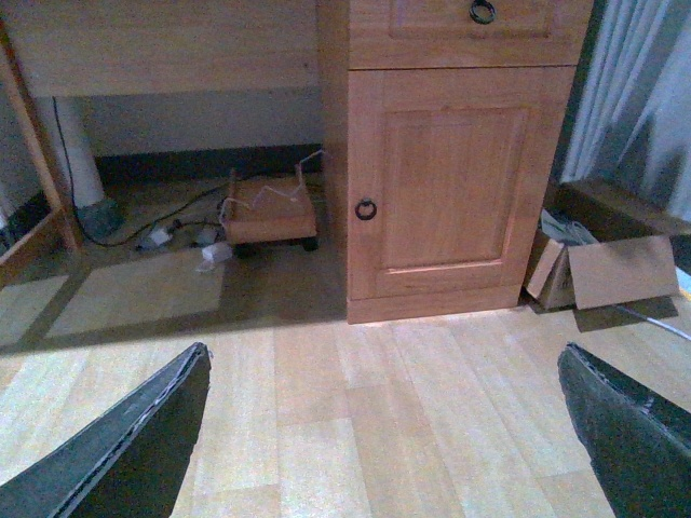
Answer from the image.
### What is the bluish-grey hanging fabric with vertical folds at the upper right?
Curtain

### What's the range from the camera to the cupboard door at pixel (437, 178)?
The camera is separated from the cupboard door at pixel (437, 178) by 81.9 cm.

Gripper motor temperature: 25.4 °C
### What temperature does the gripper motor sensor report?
25.4 °C

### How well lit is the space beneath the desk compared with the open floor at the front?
The space beneath the desk is darker than the open floor at the front.

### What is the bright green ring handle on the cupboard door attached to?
The ring handle on the cupboard door is dark, not bright green, and it is attached to the left side of the door.

